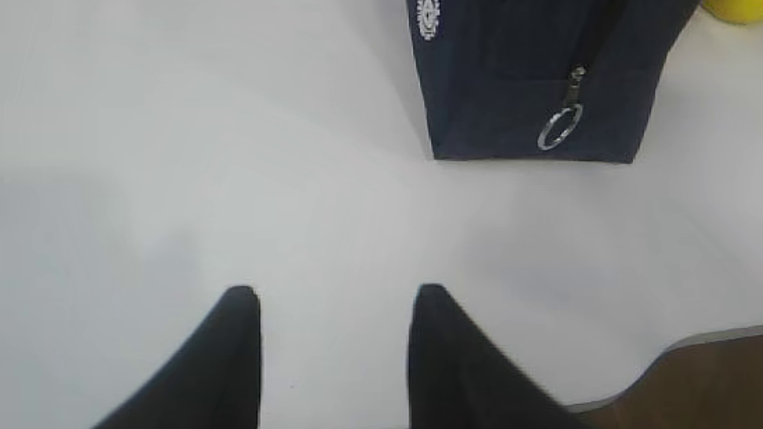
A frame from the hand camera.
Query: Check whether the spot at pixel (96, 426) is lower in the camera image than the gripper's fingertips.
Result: Yes.
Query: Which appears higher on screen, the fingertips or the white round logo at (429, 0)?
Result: The white round logo at (429, 0) is higher in the photo.
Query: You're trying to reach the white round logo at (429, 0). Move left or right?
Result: right
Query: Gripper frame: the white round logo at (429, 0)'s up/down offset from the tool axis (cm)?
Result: Jog 0.7 centimetres up.
